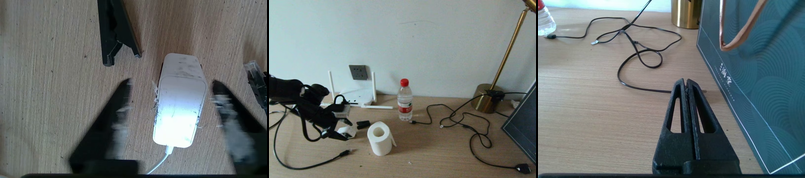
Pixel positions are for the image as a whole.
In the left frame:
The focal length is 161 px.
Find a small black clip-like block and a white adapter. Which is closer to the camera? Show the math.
Small black clip-like block: at (116, 31), depth: about 12.6 cm
White adapter: at (181, 99), depth: about 9.0 cm
Depths: 9.0 < 12.6
Closer: white adapter
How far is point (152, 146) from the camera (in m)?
0.166
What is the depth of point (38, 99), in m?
0.163
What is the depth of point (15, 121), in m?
0.168
